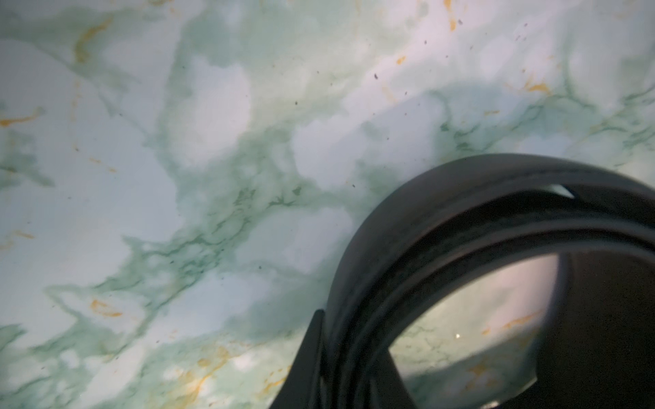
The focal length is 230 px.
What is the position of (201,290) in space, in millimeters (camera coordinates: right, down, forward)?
(-56, 38, 93)

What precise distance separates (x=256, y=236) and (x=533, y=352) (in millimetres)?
135

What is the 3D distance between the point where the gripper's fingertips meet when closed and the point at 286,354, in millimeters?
29

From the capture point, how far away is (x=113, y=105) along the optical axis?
0.079 metres

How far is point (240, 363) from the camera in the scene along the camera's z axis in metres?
0.101

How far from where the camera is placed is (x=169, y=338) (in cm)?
9.7

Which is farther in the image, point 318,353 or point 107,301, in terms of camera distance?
point 107,301

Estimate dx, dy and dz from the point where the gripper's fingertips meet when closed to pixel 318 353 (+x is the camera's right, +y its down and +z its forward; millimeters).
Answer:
(-6, -4, -25)

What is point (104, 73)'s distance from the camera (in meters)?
0.077

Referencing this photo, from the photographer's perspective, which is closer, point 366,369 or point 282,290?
point 366,369

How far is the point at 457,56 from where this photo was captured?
3.18 inches

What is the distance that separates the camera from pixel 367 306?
0.214 feet

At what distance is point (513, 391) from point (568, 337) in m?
0.036

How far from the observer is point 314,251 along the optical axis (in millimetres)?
92

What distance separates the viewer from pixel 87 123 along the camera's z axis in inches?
3.13

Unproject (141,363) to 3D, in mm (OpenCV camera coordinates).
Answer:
(-85, 69, 98)

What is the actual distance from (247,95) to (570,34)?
0.116 metres

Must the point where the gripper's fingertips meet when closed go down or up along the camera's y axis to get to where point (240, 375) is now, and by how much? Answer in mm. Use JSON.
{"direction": "down", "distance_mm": 26}

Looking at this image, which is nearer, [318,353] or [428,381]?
[318,353]

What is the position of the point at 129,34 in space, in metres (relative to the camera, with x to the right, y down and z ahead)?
(-0.069, -0.048, 0.075)

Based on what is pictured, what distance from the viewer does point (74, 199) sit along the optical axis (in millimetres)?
84

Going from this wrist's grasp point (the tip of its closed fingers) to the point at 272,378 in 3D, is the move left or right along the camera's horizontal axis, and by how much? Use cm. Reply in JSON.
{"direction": "left", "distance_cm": 3.0}

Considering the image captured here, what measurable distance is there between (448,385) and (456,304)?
0.040 m

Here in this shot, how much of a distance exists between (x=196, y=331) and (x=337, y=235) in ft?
0.235

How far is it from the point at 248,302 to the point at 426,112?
0.099 m
